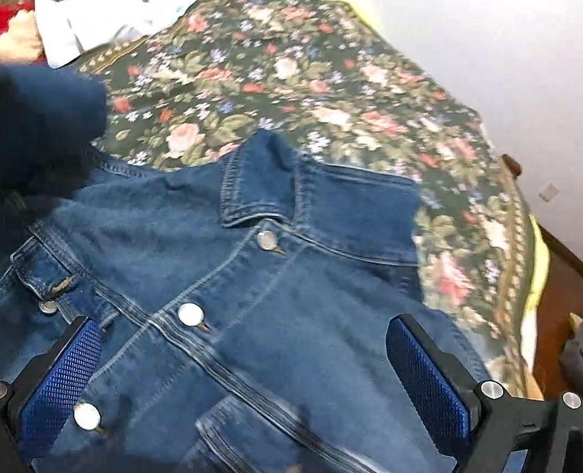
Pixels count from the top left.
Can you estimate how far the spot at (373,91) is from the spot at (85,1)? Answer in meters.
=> A string stretched from the spot at (85,1) to the spot at (373,91) would measure 0.598 m.
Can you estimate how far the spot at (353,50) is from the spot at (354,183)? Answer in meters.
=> A string stretched from the spot at (354,183) to the spot at (353,50) would measure 0.425 m.
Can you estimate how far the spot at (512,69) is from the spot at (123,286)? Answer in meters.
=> A string stretched from the spot at (123,286) to the spot at (512,69) would measure 1.527 m.
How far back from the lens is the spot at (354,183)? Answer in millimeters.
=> The z-distance from the camera to the spot at (354,183) is 300 mm.
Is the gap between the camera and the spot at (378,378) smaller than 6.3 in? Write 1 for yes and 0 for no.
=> 0
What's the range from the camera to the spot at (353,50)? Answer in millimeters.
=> Looking through the camera, the spot at (353,50) is about 581 mm away.
